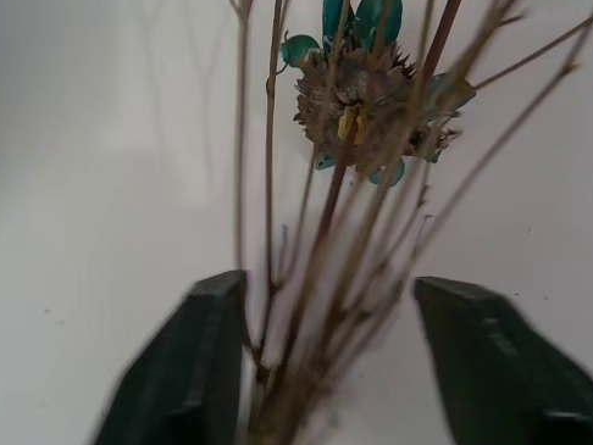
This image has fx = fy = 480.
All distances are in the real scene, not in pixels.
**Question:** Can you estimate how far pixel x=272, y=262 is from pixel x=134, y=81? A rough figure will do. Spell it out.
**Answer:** Seven centimetres

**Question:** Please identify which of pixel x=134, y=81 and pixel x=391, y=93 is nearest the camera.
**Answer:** Pixel x=391, y=93

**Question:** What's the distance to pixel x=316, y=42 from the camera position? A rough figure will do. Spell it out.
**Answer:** Fourteen centimetres

